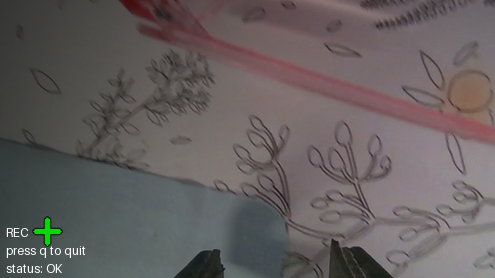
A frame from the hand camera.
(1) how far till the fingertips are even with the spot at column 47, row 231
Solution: 1.5 cm.
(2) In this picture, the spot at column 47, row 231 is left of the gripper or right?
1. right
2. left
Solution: 2.
